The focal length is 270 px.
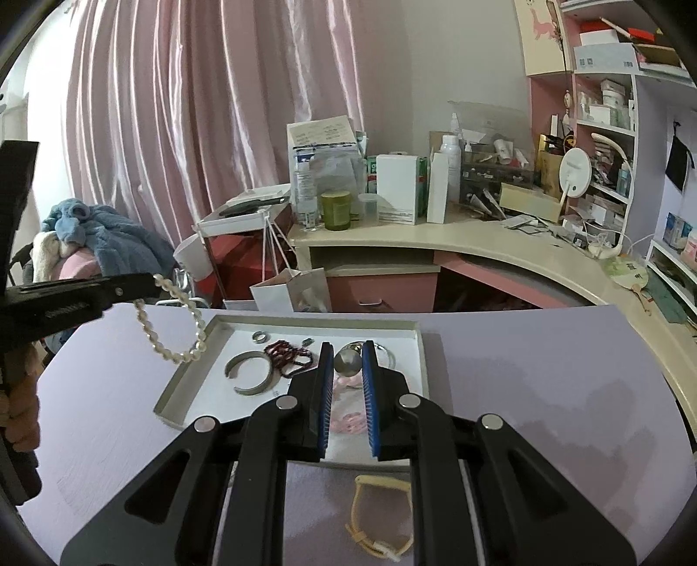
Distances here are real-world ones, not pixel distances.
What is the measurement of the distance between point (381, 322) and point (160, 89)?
3.880 ft

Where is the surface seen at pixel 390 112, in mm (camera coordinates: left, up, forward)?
(-155, 625, 835)

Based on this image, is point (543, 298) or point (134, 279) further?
point (543, 298)

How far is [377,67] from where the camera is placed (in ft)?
2.349

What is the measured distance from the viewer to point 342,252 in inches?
30.13

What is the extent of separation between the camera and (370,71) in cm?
69.3

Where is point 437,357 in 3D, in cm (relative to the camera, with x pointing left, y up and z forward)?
(-11.1, -9.3, 31.6)

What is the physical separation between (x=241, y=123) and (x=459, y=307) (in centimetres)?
105.1

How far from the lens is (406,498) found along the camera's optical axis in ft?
0.577

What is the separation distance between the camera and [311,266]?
0.699m

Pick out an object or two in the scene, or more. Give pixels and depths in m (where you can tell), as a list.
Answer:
- tray [418, 348]: 0.313 m
- strap [383, 518]
- pearl strand [174, 331]
- small ring [260, 336]
- cuff [248, 375]: 0.311 m
- bench [544, 370]: 0.265 m

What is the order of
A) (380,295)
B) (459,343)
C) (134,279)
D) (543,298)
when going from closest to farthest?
(134,279), (459,343), (543,298), (380,295)

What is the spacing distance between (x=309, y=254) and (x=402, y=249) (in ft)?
0.886

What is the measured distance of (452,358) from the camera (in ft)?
1.019

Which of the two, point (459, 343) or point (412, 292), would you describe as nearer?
point (459, 343)

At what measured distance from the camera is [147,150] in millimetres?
807

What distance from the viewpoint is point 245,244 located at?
0.795m

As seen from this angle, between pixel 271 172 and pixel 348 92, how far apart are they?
409 mm
